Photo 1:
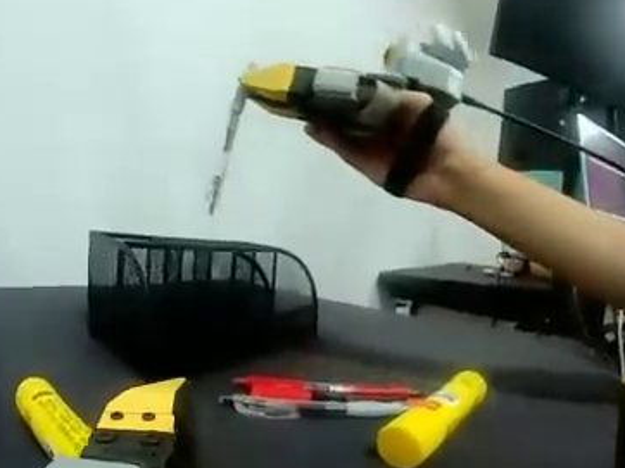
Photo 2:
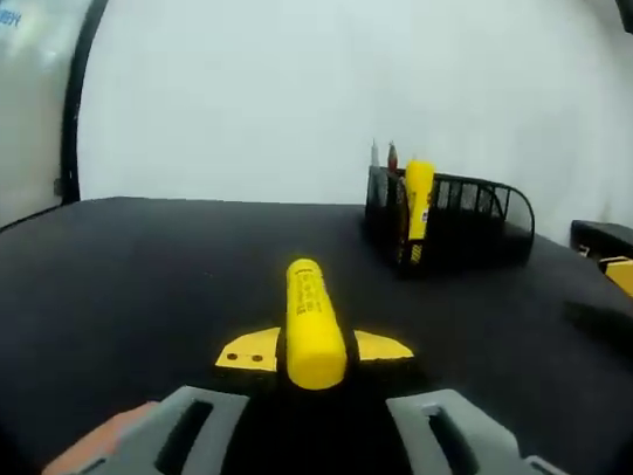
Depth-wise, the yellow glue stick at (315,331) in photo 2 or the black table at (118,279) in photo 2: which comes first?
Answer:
Of the yellow glue stick at (315,331) in photo 2 and the black table at (118,279) in photo 2, the lower depth value goes to the yellow glue stick.
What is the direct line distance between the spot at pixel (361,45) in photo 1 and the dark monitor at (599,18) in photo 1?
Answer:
As the crow flies, the spot at pixel (361,45) in photo 1 to the dark monitor at (599,18) in photo 1 is 76.2 cm.
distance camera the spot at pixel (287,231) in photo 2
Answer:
The range from the camera to the spot at pixel (287,231) in photo 2 is 36.2 cm.
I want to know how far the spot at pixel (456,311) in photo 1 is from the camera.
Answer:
The depth at the spot at pixel (456,311) in photo 1 is 112.3 cm.
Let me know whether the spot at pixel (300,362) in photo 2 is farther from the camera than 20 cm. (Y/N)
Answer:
N.
